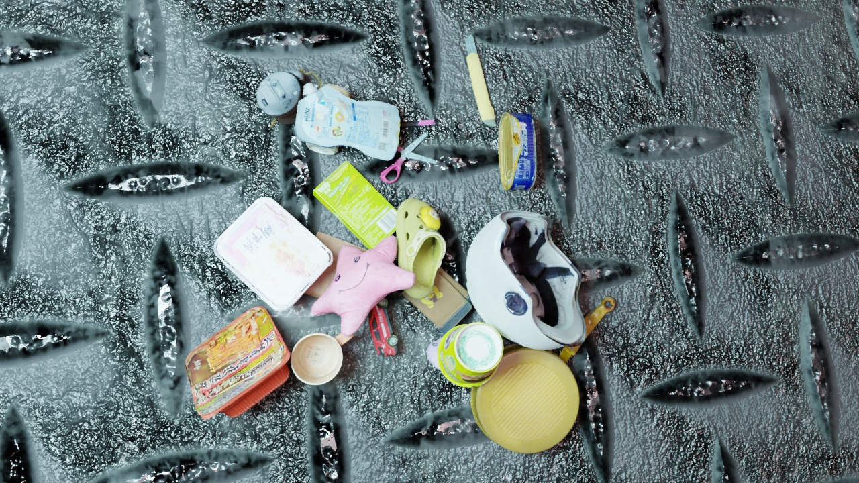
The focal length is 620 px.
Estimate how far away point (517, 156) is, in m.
1.14
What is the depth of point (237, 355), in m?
0.97
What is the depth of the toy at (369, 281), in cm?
105.2
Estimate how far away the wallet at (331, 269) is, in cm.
111.0
